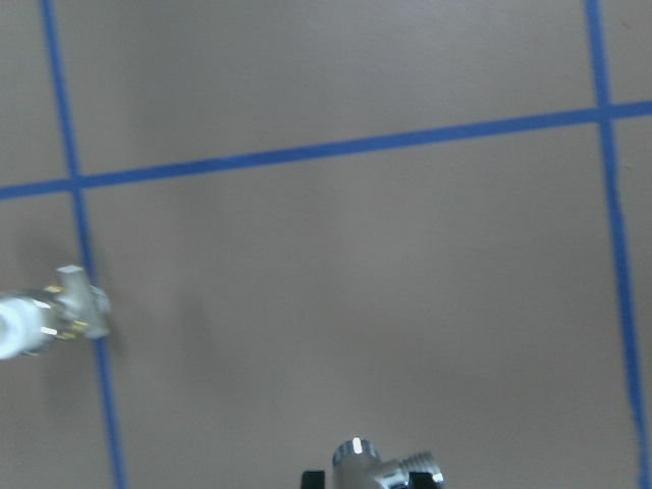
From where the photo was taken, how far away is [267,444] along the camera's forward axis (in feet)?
1.26

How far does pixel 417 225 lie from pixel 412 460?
195 millimetres

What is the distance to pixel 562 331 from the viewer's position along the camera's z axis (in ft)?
1.14

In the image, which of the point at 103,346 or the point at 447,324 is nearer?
the point at 447,324

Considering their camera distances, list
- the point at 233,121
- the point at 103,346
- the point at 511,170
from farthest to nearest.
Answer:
the point at 103,346 → the point at 233,121 → the point at 511,170

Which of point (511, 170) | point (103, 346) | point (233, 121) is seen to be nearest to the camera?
point (511, 170)

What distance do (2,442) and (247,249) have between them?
28.3 cm

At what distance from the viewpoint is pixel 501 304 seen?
0.35m

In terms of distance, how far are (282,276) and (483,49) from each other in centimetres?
22.6

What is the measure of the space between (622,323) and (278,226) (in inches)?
10.45

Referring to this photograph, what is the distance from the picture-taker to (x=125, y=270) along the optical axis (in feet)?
1.26

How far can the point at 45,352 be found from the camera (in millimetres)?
398

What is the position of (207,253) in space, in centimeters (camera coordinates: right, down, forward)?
(-9.5, 0.8, 37.4)

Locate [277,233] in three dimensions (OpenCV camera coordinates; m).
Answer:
(-0.038, -0.007, 0.367)

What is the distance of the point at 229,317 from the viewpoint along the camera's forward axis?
376mm

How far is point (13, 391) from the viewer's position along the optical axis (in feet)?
1.32

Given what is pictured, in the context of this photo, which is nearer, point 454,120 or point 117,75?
point 454,120

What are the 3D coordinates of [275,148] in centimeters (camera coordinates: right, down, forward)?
(-3.9, -7.3, 36.3)

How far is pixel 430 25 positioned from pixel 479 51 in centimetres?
4.0

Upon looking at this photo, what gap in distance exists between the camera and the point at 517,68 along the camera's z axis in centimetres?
34.0

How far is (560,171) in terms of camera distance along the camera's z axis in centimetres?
34.0

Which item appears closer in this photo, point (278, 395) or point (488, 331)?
point (488, 331)

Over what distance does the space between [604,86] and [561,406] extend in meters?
0.24
